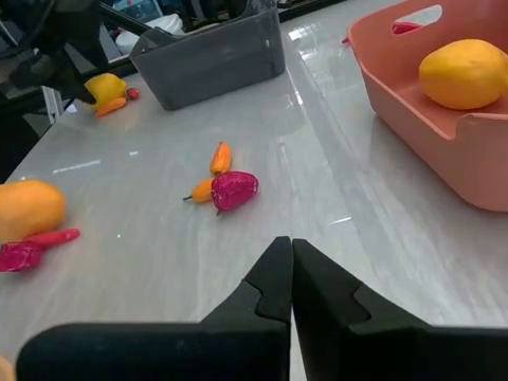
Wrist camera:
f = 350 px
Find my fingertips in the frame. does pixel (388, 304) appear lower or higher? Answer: Lower.
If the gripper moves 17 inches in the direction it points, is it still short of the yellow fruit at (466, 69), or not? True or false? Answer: False.
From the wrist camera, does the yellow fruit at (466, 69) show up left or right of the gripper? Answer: right
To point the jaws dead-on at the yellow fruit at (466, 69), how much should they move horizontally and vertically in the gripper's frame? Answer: Right 5.8 inches, up 2.0 inches.
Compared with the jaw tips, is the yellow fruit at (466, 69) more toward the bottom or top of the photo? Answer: Top.
